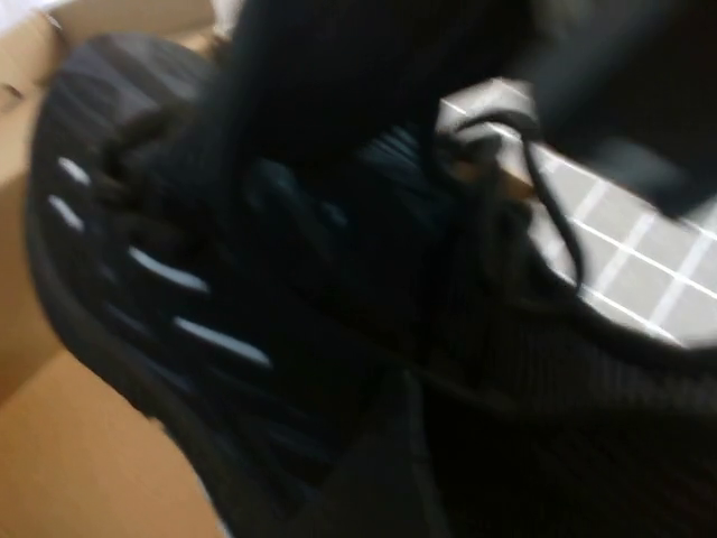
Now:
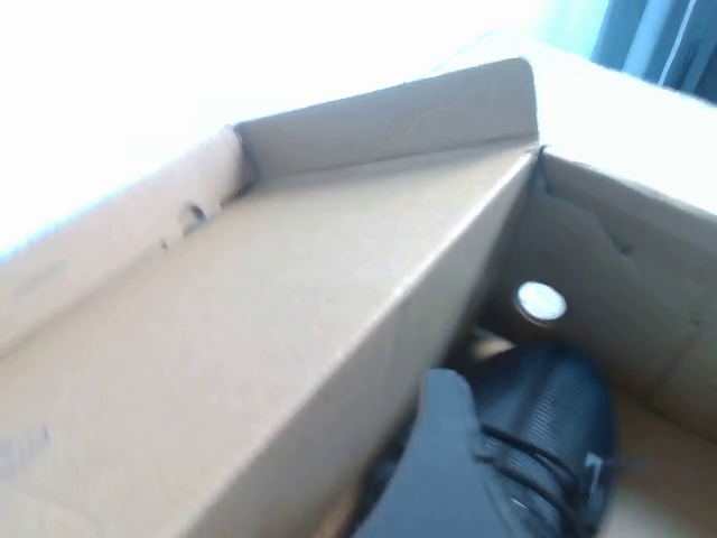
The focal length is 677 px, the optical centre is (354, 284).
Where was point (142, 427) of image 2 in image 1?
out of view
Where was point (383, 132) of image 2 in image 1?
[140, 23]
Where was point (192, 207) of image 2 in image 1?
[10, 92]
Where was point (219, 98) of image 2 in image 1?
out of view
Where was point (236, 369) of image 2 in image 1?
out of view
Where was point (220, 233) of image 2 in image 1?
[19, 113]
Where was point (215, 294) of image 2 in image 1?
out of view
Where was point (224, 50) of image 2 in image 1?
out of view
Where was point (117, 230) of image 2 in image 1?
out of view
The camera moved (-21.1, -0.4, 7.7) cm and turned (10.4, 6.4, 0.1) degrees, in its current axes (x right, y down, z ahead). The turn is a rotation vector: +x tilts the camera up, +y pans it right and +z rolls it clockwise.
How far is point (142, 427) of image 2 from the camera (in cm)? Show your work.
Match in image 1: out of view, so can't triangulate
Depth by eye ≈ 22.9 cm
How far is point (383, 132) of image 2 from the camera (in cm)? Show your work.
Match in image 1: (140, 23)
Lens distortion: small
Corrected for the turn = (140, 23) rotated by (-10.4, -6.4, -0.1) degrees = (67, 149)
Disparity in x = 67 - 383 = -316 px
Pixels from centre = 67 - 354 = -287 px
Depth = (focal length · move right - pixels from centre · move ahead) / disparity = (677 · (-21.1) - (-287) · 7.7) / (-316) = (-14284.7 - (-2209.9)) / (-316) = -12074.8 / (-316) = 38.2 cm
